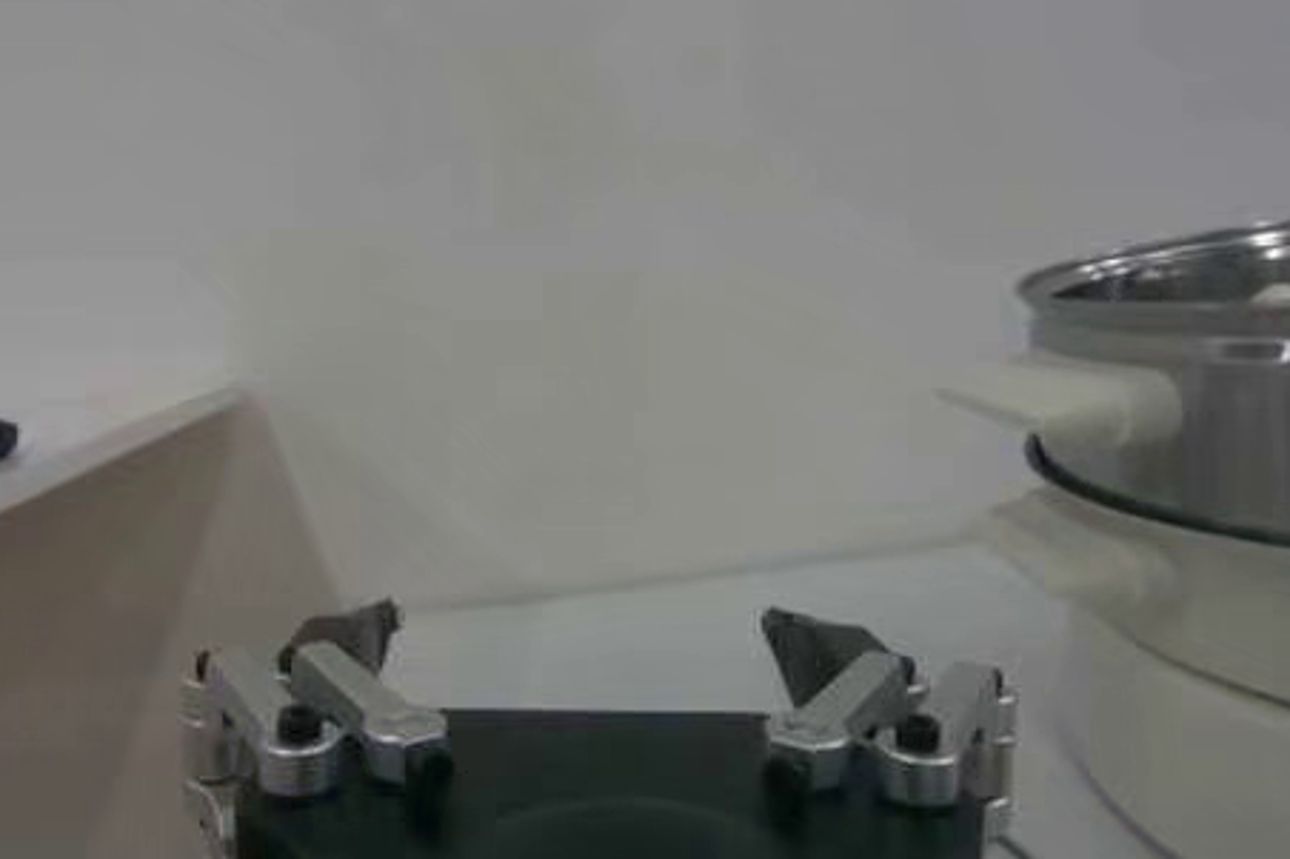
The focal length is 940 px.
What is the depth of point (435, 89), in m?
0.671
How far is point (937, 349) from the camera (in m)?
0.675
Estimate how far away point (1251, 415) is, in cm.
28.9
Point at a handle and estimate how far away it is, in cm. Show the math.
Position in the image: (1091, 403)
Endpoints: (955, 385), (1181, 418)
Apparent size = √((1181 − 955)² + (418 − 385)²) = 228 px
Real size ≈ 7.7 cm
Depth = focal length × real size ÷ apparent size = 940 × 7.7 ÷ 228 = 31.7 cm
